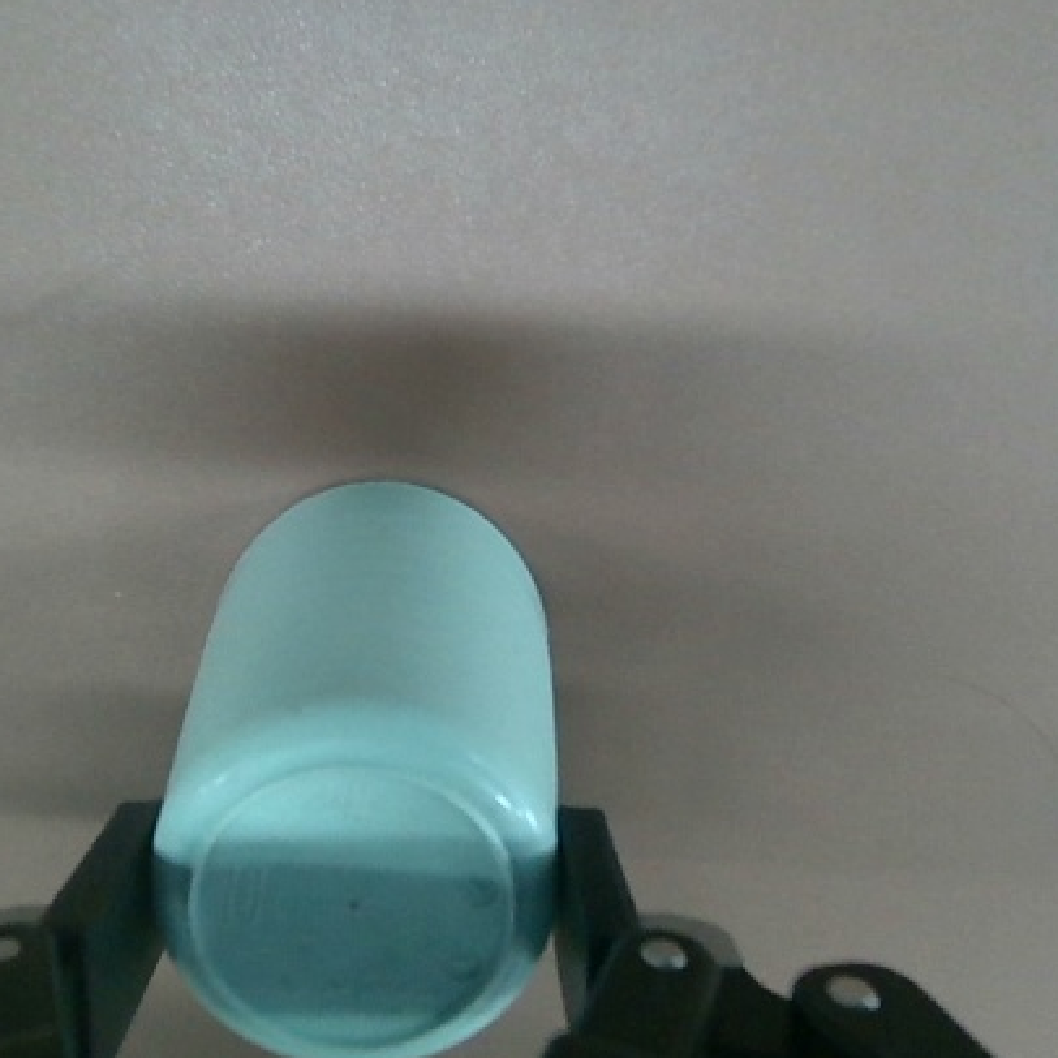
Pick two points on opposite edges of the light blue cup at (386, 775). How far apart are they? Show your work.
Real span ≈ 5.4 cm
Edge pixels: (173, 766), (556, 783)
Apparent span = √((556 - 173)² + (783 - 766)²) = 383 px
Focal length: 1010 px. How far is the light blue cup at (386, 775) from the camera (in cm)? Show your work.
Depth = focal length × real span / apparent span = 1010 × 5.4 / 383 = 14.2 cm
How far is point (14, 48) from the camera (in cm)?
18.3
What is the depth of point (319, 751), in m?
0.132
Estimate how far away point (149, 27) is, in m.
0.183
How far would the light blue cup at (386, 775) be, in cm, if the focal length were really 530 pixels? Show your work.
Depth = focal length × real span / apparent span = 530 × 5.4 / 383 = 7.5 cm
